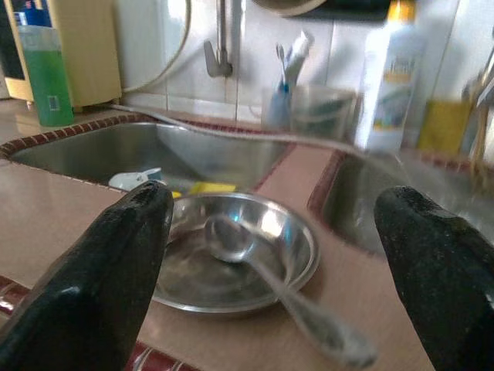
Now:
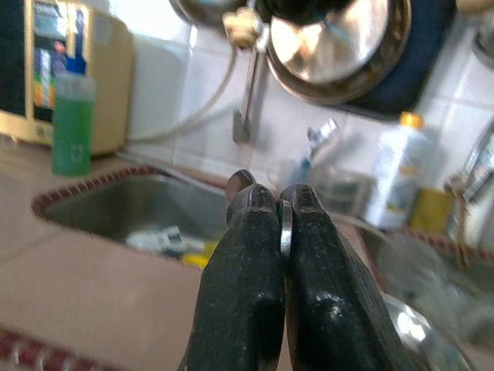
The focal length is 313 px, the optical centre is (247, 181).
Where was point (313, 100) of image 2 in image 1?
[288, 12]
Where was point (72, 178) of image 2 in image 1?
[55, 128]
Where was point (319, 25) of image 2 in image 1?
out of view
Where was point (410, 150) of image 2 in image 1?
[395, 50]
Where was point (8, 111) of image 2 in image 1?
[12, 77]
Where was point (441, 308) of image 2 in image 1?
hidden
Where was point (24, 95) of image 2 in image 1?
[19, 60]
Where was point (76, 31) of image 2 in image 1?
out of view
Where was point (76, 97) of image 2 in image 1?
[37, 49]
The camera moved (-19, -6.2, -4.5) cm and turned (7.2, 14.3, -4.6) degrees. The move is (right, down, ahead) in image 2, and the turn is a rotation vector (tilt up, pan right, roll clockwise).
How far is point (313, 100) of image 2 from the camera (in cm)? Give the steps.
In image 1: (288, 12)
Lens distortion: small
With the camera's turn undone = (288, 12) rotated by (-7.2, -14.3, 4.6) degrees = (220, 61)
Disparity in x = 220 - 313 = -93 px
Pixels from centre = 220 - 247 = -27 px
Depth = (focal length · move right - pixels from centre · move ahead) / disparity = (313 · (-19) - (-27) · (-4.5)) / (-93) = (-5947 - 121.5) / (-93) = -6068.5 / (-93) = 65.3 cm
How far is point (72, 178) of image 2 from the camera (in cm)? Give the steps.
In image 1: (55, 128)
Lens distortion: small
With the camera's turn undone = (55, 128) rotated by (-7.2, -14.3, 4.6) degrees = (-65, 139)
Disparity in x = -65 - 72 = -137 px
Pixels from centre = -65 - 247 = -312 px
Depth = (focal length · move right - pixels from centre · move ahead) / disparity = (313 · (-19) - (-312) · (-4.5)) / (-137) = (-5947 - 1404) / (-137) = -7351 / (-137) = 53.7 cm
